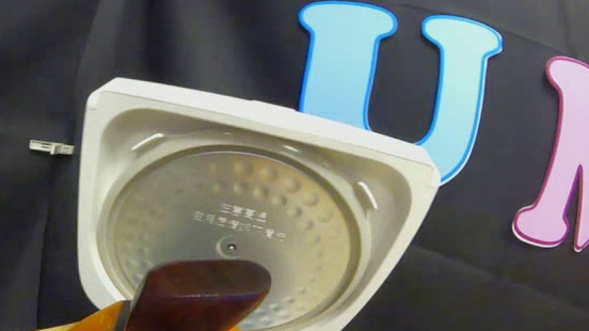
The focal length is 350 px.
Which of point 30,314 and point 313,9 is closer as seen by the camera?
point 313,9

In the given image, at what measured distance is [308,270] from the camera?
248 mm

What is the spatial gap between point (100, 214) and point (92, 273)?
0.221ft

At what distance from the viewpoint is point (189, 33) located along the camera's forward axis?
60.3cm

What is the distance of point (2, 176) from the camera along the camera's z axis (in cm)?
69.2

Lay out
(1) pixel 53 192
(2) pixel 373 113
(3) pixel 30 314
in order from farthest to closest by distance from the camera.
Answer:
1. (3) pixel 30 314
2. (1) pixel 53 192
3. (2) pixel 373 113

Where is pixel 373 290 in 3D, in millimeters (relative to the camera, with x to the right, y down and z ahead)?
(68, 103, 240)

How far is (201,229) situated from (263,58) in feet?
1.452

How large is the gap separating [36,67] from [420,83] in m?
0.886

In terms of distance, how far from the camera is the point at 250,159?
8.40 inches

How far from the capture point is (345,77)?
1.797ft

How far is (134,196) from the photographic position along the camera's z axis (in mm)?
221

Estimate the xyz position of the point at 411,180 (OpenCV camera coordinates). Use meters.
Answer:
(0.078, 0.012, 0.215)

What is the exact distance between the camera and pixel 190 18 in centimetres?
60.0

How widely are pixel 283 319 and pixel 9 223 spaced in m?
0.938

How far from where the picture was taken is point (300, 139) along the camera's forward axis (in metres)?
0.198

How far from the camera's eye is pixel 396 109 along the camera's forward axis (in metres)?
0.535

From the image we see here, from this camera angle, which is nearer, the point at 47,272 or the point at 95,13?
the point at 95,13

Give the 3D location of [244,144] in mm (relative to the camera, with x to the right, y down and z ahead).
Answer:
(-30, -14, 207)

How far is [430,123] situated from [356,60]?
0.165 meters

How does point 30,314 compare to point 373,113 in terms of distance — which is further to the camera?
point 30,314

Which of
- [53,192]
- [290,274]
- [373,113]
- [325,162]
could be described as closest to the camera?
[325,162]

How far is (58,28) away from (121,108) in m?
0.760
